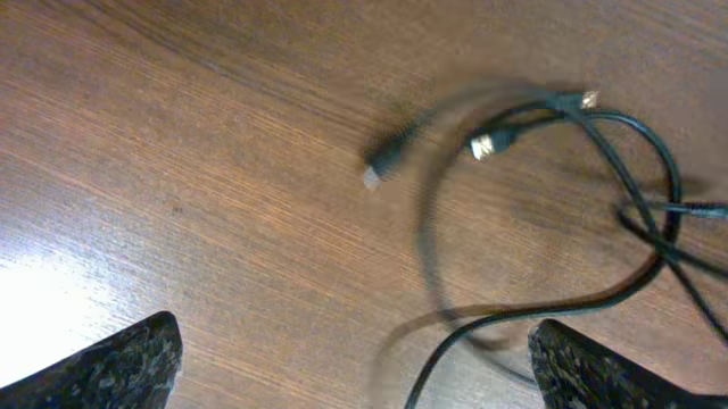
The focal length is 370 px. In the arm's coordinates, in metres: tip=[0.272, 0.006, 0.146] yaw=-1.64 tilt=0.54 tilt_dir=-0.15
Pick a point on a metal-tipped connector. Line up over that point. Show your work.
Metal-tipped connector: pixel (589, 98)
Spot straight below the gripper: (352, 273)
Gap right in the picture ≈ 0.171 m
Gap up in the picture ≈ 0.126 m
Picture right, in the arm's axes = (cos(yaw), sin(yaw)) = (cos(-1.64), sin(-1.64)) = (-0.069, -0.998)
Picture up, in the arm's axes = (-sin(yaw), cos(yaw)) = (0.998, -0.069)
Move = gap right × picture right + gap up × picture up = 0.171 × (-0.069, -0.998) + 0.126 × (0.998, -0.069) = (0.114, -0.179) m
Target = tip + move = (0.272, 0.006) + (0.114, -0.179) = (0.386, -0.173) m
Distance to move = √(0.114² + (-0.179)²) = 0.212 m
Lined up before moving (within 0.02 m)? 0.212 ≥ 0.02, so no
